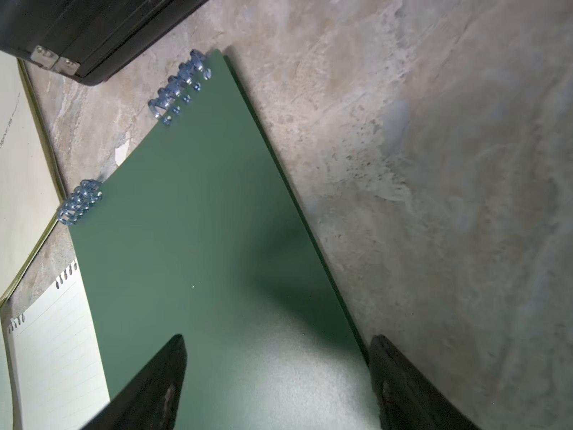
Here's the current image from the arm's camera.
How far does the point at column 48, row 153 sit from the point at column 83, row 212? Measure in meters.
0.081 meters
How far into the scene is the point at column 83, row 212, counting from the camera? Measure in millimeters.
192 millimeters
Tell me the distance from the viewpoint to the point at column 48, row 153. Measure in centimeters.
21.6 centimeters
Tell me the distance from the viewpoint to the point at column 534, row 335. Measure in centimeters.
8.1 centimeters
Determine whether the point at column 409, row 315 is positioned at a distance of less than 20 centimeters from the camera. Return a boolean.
True
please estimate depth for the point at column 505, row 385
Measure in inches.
3.3 inches
